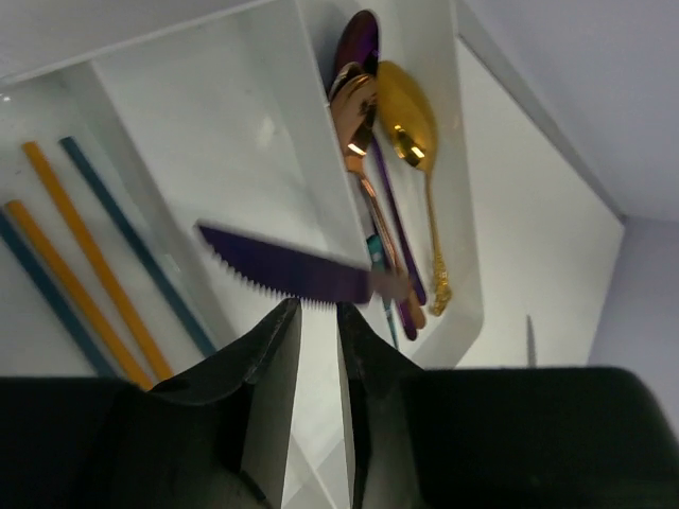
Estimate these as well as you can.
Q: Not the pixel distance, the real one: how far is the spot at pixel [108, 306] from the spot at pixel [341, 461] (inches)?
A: ~7.4 in
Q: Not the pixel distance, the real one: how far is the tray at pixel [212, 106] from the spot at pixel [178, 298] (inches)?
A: ~3.2 in
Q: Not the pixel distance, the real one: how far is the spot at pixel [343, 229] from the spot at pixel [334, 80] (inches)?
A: ~3.0 in
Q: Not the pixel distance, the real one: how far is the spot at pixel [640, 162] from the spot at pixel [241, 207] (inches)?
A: ~21.1 in
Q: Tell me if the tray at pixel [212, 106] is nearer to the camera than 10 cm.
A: nope
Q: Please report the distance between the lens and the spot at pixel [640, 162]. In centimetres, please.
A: ~50.8 cm
